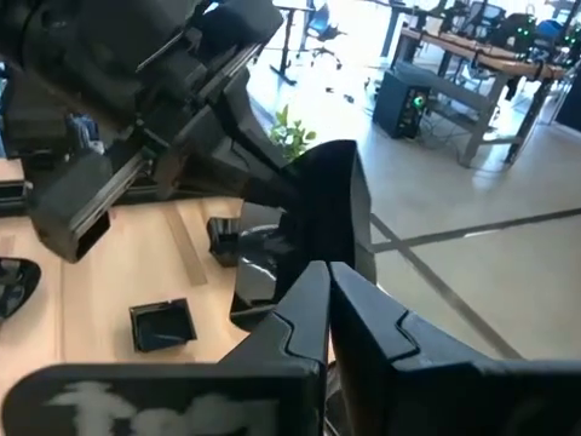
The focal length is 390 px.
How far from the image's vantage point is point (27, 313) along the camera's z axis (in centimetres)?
43.3

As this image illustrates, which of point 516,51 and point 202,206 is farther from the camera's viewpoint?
point 516,51

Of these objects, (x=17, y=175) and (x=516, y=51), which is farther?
(x=516, y=51)

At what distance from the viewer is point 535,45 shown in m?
3.182

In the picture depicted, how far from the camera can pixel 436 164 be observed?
318.8 cm

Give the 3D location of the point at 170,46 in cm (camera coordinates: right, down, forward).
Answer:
(-5.9, -8.4, 19.4)

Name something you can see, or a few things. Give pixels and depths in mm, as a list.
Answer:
- held plate (332,200): 205 mm

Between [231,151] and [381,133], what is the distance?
3562 millimetres

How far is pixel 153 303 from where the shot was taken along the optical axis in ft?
1.548

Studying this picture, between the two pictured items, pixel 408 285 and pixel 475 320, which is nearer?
pixel 475 320

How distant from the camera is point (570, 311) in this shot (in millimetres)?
1889

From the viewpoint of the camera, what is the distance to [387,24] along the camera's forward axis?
15.053 ft

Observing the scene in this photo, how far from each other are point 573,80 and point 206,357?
516.0 cm

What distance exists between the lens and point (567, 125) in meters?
4.305

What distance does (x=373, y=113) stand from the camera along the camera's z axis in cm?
376.2

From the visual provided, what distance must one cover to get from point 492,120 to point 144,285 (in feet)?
11.305

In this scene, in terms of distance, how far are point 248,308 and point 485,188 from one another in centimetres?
312.2

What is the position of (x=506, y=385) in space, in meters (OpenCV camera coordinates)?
(0.020, 0.015, 0.036)
